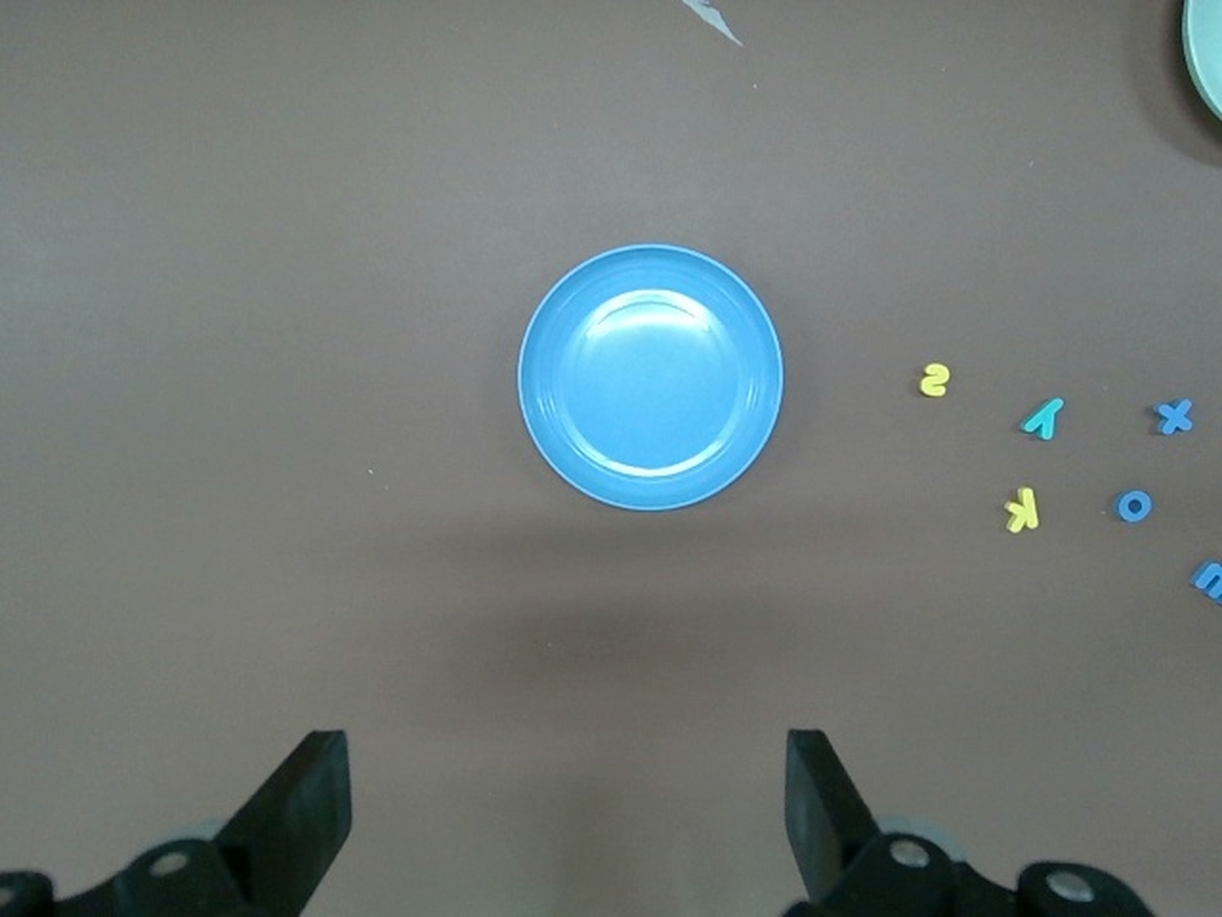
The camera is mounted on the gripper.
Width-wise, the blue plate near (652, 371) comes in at 0.197 metres.
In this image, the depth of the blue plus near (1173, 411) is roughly 0.564 metres.
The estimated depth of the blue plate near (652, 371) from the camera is 0.569 metres.
